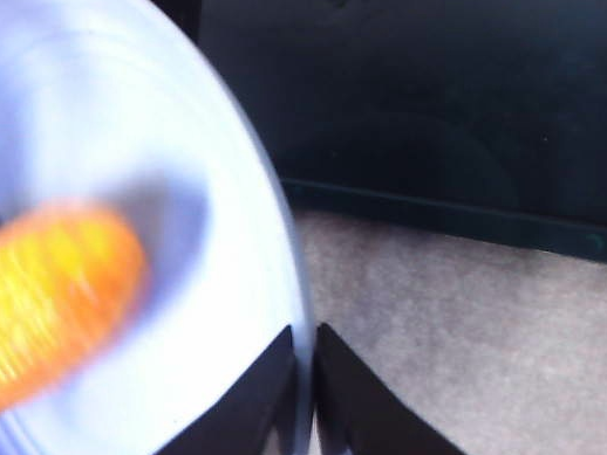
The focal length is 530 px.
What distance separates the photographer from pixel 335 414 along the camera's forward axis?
0.088 meters

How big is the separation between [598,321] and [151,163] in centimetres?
13.8

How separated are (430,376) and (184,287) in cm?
9.6

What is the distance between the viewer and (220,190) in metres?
0.134

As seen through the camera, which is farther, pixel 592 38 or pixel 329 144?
pixel 329 144

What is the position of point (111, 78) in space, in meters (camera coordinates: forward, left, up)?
(0.144, 0.052, 0.041)

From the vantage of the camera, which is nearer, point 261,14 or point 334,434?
point 334,434

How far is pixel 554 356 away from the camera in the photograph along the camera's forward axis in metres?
0.165

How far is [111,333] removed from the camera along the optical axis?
0.502ft

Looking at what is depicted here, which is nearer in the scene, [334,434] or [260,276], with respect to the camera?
[334,434]

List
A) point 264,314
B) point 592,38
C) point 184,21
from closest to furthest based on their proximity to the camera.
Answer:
point 264,314 → point 592,38 → point 184,21

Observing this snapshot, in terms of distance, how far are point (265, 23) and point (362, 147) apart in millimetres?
75

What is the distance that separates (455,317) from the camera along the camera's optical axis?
183 millimetres

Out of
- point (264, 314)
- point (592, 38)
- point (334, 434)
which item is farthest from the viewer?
point (592, 38)

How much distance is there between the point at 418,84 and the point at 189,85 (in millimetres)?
91

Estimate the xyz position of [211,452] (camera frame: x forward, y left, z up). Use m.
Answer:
(0.072, 0.012, -0.030)

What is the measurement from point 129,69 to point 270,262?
64 millimetres

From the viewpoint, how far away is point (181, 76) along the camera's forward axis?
0.426ft

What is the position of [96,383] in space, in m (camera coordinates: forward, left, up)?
(0.160, 0.062, -0.047)

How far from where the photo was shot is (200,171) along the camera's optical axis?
0.446ft

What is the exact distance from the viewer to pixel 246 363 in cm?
13.3

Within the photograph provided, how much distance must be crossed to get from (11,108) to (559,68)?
0.173 metres

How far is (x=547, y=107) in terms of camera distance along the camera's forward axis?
0.163m
